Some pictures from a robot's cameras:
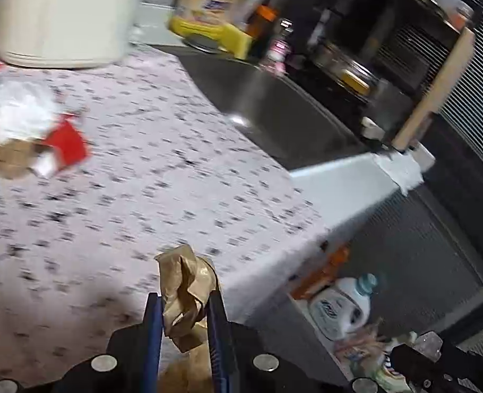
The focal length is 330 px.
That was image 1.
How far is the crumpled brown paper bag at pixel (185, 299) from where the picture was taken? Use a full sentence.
In this image, the depth of the crumpled brown paper bag at pixel (185, 299) is roughly 119 millimeters.
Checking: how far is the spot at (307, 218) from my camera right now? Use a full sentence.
From the lens, the spot at (307, 218) is about 374 millimeters away.
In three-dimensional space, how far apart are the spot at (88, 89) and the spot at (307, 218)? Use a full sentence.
Between the spot at (88, 89) and the spot at (307, 218), the distance is 317 millimeters.
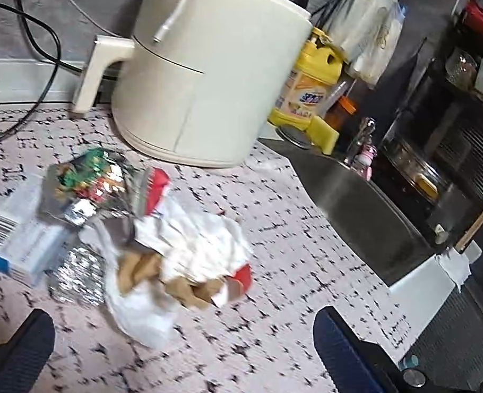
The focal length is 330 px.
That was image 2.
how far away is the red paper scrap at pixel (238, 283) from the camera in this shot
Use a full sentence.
The range from the camera to the red paper scrap at pixel (238, 283) is 283 millimeters.
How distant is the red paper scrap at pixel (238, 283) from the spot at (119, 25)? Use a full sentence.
The straight-line distance between the spot at (119, 25) and the red paper scrap at pixel (238, 283) is 448 millimeters.
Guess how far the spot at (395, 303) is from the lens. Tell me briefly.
The spot at (395, 303) sits 417 millimeters from the camera.
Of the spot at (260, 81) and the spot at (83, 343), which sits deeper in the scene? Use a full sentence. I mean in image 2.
Looking at the spot at (260, 81) and the spot at (83, 343), the one further back is the spot at (260, 81).
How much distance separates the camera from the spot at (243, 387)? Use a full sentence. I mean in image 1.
Seen from the camera, the spot at (243, 387) lies at a depth of 70 millimeters.
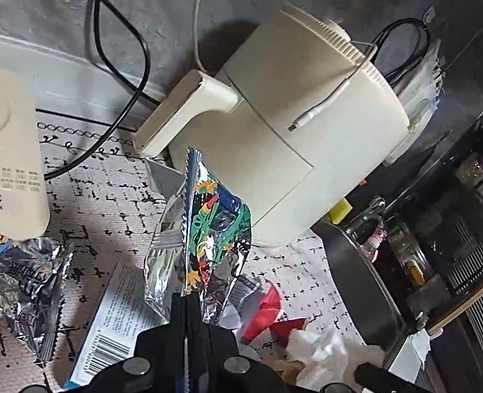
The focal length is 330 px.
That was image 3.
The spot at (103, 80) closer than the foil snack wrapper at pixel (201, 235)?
No.
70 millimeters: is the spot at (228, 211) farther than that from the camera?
Yes.
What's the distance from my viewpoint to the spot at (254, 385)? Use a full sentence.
In camera coordinates, the spot at (254, 385) has a depth of 70 millimeters.
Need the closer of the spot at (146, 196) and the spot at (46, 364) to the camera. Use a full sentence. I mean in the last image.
Comparing the spot at (146, 196) and the spot at (46, 364), the smaller distance from the camera belongs to the spot at (46, 364).
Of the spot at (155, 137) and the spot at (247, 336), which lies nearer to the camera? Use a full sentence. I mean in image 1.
Of the spot at (247, 336) and the spot at (155, 137), the one nearer the lens is the spot at (247, 336).
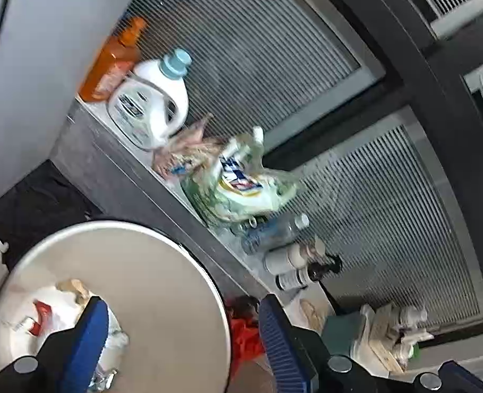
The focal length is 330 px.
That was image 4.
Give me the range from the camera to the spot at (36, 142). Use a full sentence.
Measured from the camera, the spot at (36, 142) is 669 millimeters away.
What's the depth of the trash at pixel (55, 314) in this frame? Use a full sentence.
The trash at pixel (55, 314) lies at roughly 384 millimeters from the camera.
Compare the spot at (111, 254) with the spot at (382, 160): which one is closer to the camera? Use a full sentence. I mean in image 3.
When the spot at (111, 254) and the spot at (382, 160) are compared by distance to the camera, the closer is the spot at (111, 254).
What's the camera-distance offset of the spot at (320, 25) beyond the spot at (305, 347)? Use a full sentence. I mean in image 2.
Taking the spot at (305, 347) as the reference, the spot at (320, 25) is farther away by 378 millimeters.
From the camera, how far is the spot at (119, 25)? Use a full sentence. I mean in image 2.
Along the camera's viewing axis, the spot at (119, 25) is 463 millimeters out.
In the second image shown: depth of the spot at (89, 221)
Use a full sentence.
Measured from the camera, the spot at (89, 221) is 231 millimeters away.
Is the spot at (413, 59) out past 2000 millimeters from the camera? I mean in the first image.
No.
